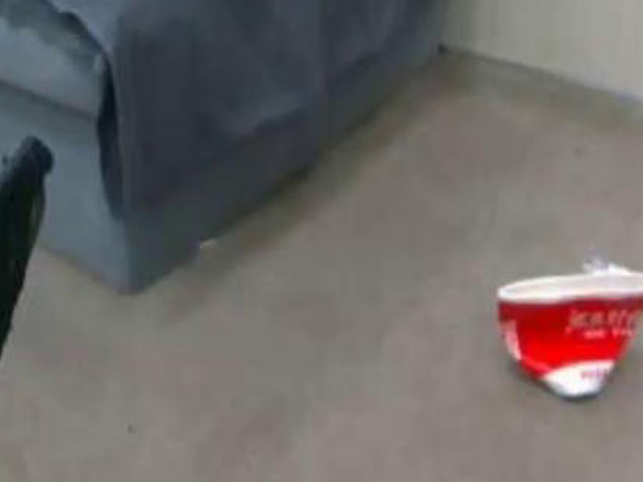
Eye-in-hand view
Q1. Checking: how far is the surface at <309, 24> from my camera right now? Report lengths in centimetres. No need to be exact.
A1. Estimated at 92 centimetres.

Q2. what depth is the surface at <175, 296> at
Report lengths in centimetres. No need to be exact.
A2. That's 87 centimetres.

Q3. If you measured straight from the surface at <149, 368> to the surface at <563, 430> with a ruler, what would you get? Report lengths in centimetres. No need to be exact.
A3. Approximately 41 centimetres.

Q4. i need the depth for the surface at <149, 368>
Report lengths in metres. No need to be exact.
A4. The depth is 0.78 metres.

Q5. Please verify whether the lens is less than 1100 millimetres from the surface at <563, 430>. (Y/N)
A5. Y

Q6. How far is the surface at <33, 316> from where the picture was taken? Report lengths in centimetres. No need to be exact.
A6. Close to 85 centimetres.

